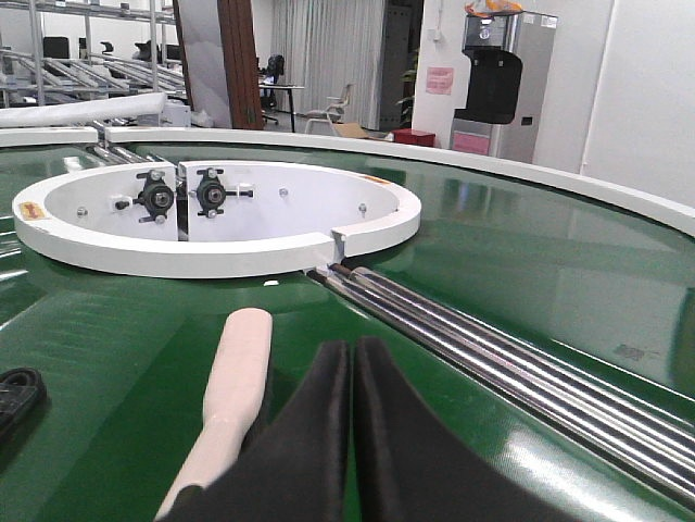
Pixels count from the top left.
(1) How far would the fingers have to move in a straight line to touch the broom seen at (x=232, y=381)? Report lengths in m.
Solution: About 0.242 m straight-line.
